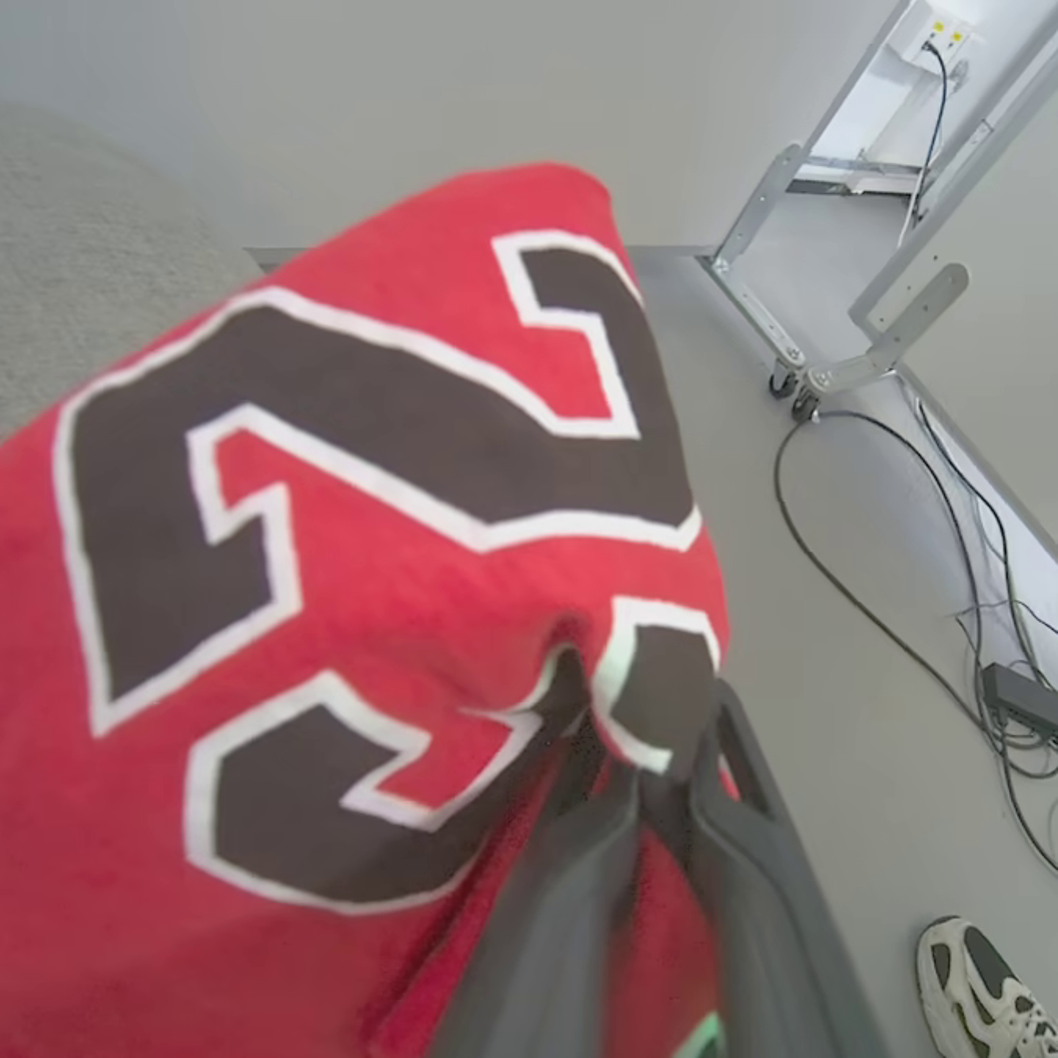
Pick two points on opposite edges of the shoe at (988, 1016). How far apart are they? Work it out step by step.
Physical size ≈ 9.0 cm
Opposite edges: (940, 1053), (1027, 988)
Size in pixels = √((1027 - 940)² + (1053 - 988)²) = 109 px
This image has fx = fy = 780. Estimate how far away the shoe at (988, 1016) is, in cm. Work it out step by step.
Depth = focal length × physical size / size in pixels = 780 × 9.0 / 109 = 64.4 cm
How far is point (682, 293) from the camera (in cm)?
108.2
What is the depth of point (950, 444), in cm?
119.3
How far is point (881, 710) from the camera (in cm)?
81.6
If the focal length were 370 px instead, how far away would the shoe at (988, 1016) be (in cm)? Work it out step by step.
Depth = focal length × physical size / size in pixels = 370 × 9.0 / 109 = 30.6 cm
